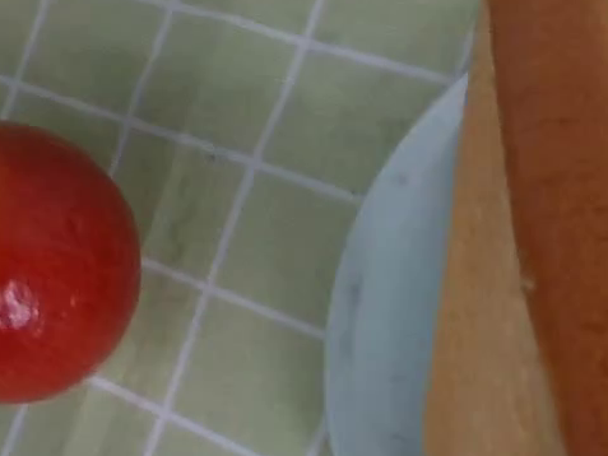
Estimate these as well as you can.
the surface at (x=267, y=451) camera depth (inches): 13
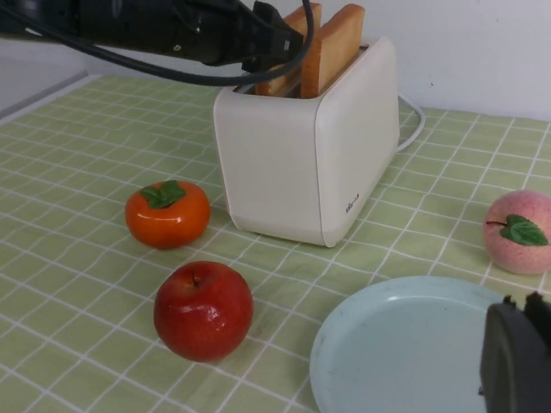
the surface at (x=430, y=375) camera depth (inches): 15
